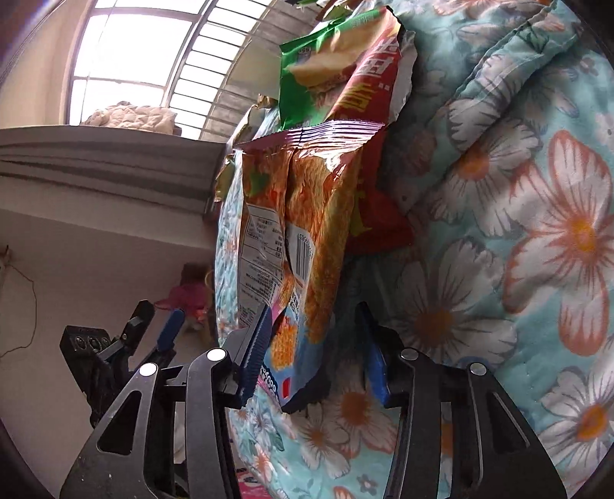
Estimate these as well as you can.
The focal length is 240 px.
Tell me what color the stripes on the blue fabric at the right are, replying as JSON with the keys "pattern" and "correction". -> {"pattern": "floral", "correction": "The blue fabric has no stripes; it is printed with white and orange flowers."}
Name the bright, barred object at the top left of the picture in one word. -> Window
I'm wondering how far the point at (303, 215) is from the spot at (250, 232). [inches] -> About 3.4 inches.
Which is closer: the point at (303, 215), the spot at (453, 279)? -> The spot at (453, 279).
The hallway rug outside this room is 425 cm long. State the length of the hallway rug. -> The hallway rug is 425 cm long.
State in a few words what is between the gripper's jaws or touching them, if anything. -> An orange snack packet
How much farther into the scene does the spot at (168, 168) lie than the spot at (283, 175) in inches? -> About 40.2 inches.
I need to know: is the spot at (229, 81) over 20 inches from the camera? -> No.
